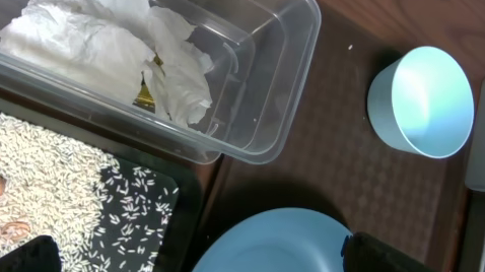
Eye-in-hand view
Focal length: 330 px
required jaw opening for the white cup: 115 millimetres.
